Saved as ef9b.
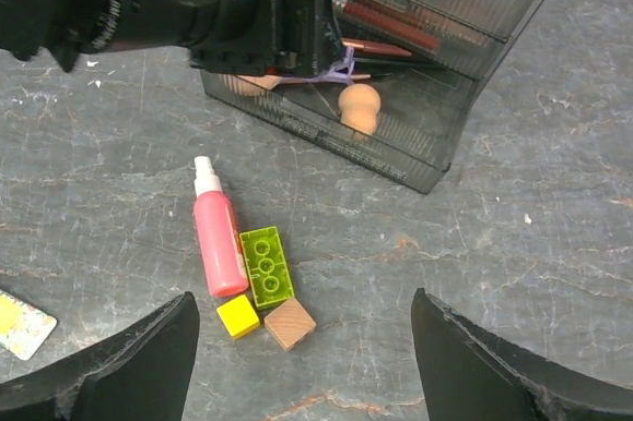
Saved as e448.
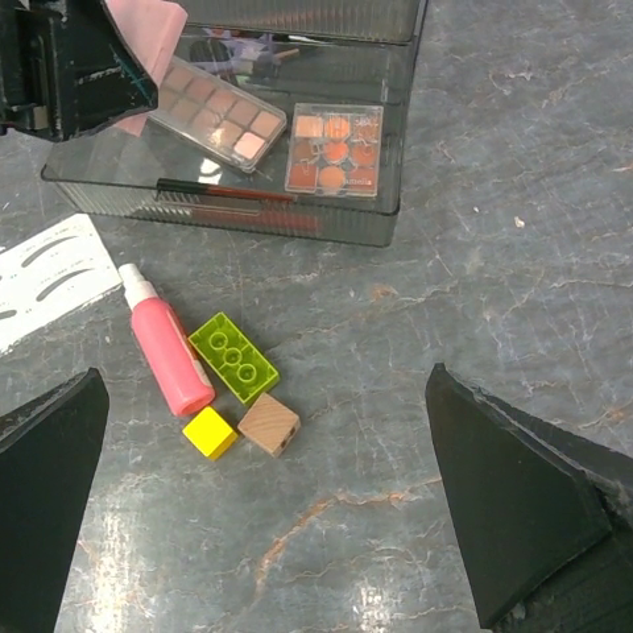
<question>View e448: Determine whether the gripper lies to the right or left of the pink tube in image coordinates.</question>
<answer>right</answer>
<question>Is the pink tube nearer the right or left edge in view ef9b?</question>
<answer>left</answer>
